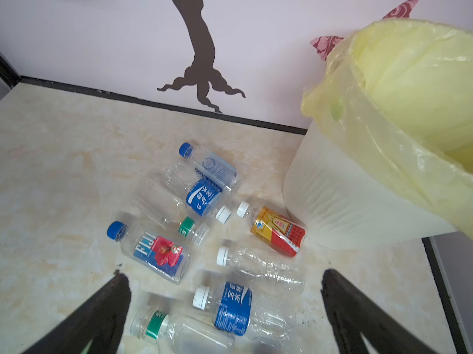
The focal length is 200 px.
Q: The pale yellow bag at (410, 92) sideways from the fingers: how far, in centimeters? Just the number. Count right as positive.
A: +32.6
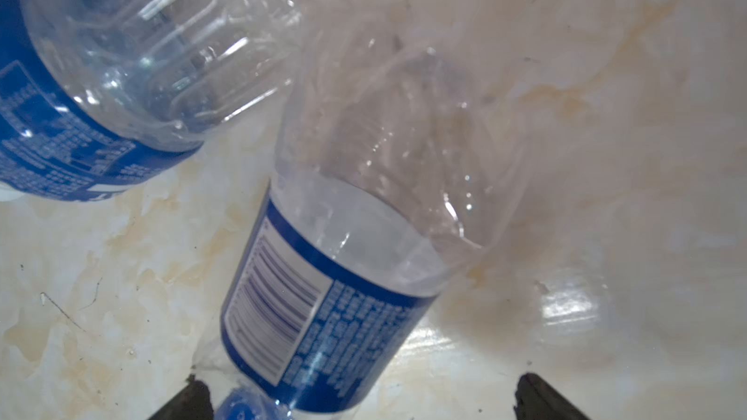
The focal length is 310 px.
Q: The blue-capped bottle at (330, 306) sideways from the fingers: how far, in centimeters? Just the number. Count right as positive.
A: -0.7
